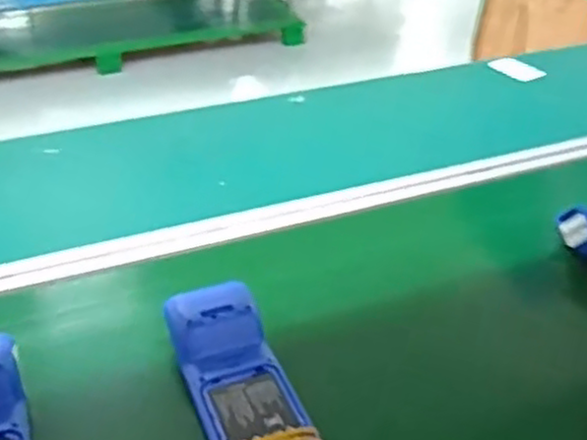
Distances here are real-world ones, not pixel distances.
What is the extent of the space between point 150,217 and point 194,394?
515 millimetres

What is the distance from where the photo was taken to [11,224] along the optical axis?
3.408ft

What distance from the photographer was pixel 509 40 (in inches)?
104.26

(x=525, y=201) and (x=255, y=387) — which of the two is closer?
(x=255, y=387)

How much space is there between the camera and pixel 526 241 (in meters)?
0.872

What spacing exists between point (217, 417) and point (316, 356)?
34.7 cm

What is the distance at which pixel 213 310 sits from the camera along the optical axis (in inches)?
25.23

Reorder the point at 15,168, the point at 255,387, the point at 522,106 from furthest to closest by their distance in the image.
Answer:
the point at 522,106 → the point at 15,168 → the point at 255,387

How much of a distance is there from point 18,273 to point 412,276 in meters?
0.469

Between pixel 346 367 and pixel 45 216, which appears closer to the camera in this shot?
pixel 346 367

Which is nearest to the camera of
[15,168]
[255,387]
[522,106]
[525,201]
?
[255,387]

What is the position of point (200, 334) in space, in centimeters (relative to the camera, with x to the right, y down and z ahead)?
(-8.0, 9.9, 62.6)

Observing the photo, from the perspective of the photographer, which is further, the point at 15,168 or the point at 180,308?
the point at 15,168

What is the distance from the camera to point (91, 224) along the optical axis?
1066mm

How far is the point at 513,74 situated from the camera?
120.9 cm

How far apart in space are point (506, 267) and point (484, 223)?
6.0cm

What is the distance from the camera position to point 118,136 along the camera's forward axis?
40.73 inches

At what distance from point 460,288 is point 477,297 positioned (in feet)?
0.076

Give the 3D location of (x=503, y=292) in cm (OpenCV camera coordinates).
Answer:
(25.6, 8.9, 87.5)

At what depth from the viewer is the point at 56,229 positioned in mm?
1059

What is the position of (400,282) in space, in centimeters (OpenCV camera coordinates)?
(13.6, 8.1, 91.7)

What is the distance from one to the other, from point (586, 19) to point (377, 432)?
1.960 metres

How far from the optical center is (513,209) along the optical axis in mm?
882
